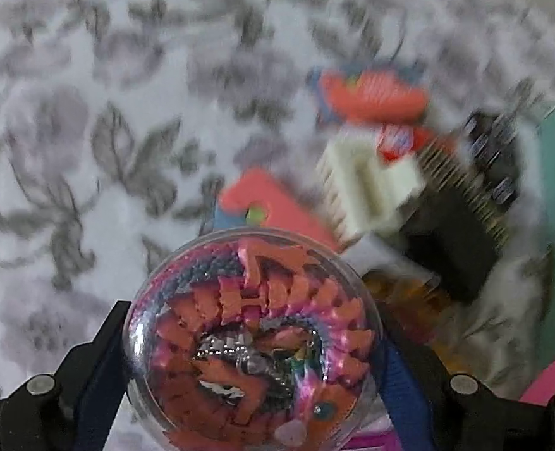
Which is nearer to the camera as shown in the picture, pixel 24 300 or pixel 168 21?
pixel 24 300

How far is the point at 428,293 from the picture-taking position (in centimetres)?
17.3

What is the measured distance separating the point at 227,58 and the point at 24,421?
244mm

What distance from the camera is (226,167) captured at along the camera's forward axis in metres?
0.22

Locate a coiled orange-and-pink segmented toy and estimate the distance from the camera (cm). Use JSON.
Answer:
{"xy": [253, 349], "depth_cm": 9.2}

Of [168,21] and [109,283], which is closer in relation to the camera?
[109,283]

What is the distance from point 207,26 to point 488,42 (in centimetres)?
24.7

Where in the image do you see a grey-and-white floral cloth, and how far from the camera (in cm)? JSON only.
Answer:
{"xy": [10, 128], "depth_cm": 21.2}

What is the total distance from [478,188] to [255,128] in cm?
15.0

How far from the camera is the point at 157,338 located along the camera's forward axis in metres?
0.09

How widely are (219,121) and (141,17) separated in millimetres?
117

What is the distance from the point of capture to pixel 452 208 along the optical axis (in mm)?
185

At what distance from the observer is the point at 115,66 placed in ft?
0.77

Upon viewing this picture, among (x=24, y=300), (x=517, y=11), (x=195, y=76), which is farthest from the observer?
(x=517, y=11)

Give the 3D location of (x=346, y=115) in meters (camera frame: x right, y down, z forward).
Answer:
(0.042, -0.065, 0.223)

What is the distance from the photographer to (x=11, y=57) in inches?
9.02

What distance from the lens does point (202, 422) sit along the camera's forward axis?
0.09 metres

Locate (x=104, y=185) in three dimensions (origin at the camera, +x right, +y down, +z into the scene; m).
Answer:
(-0.100, -0.023, 0.209)

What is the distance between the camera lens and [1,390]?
0.17m
